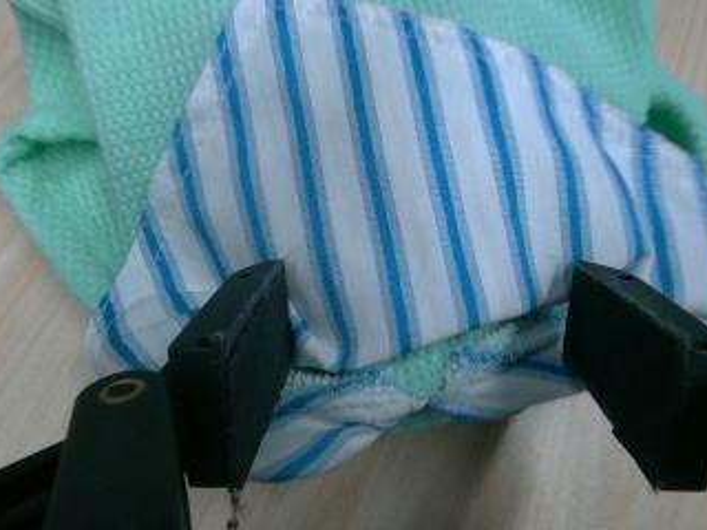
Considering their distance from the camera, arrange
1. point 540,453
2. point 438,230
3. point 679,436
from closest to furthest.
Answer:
1. point 679,436
2. point 438,230
3. point 540,453

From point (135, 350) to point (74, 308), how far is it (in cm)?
3.7

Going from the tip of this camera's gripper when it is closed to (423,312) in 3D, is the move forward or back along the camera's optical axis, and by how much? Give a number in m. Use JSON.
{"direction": "back", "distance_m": 0.021}

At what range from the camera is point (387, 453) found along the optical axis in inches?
4.41

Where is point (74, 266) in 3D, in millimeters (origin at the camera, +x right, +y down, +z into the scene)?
(-67, 0, 120)

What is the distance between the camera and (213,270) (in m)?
0.097

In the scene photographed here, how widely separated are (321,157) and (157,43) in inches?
1.86

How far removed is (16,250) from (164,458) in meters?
0.095

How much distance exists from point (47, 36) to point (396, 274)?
11.4 cm

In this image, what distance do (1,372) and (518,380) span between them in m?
0.115

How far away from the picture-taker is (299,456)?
0.301 feet

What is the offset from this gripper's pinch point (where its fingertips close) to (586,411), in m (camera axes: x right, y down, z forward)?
(0.041, 0.029, 0.003)

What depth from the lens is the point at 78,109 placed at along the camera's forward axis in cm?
12.8

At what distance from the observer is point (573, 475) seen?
11.1 cm

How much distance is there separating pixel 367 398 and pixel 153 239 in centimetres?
5.3

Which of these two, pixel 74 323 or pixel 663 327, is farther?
pixel 74 323

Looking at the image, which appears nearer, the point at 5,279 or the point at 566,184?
the point at 566,184

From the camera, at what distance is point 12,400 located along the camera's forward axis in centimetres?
11.3

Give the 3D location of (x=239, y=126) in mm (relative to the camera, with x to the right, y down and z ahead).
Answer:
(-22, -27, 95)

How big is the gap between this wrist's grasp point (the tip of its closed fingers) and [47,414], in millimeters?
90

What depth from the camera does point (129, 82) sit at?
4.08 inches

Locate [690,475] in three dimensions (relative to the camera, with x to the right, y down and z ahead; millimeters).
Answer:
(49, 31, 66)

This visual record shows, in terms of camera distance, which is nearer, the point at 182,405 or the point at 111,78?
the point at 182,405

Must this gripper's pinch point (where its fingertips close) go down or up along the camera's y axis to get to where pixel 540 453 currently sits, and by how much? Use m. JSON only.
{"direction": "down", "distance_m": 0.038}

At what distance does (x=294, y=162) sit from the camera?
3.69 inches

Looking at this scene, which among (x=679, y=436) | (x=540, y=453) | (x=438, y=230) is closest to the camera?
(x=679, y=436)

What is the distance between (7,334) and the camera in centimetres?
11.7
